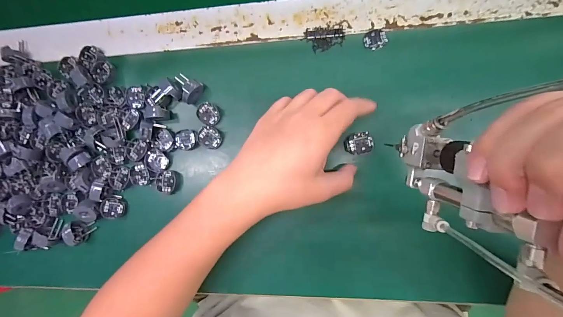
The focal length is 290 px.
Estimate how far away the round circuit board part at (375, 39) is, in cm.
32.3
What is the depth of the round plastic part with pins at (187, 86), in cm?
34.2
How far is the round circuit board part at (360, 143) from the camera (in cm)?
31.9
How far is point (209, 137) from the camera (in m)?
0.338
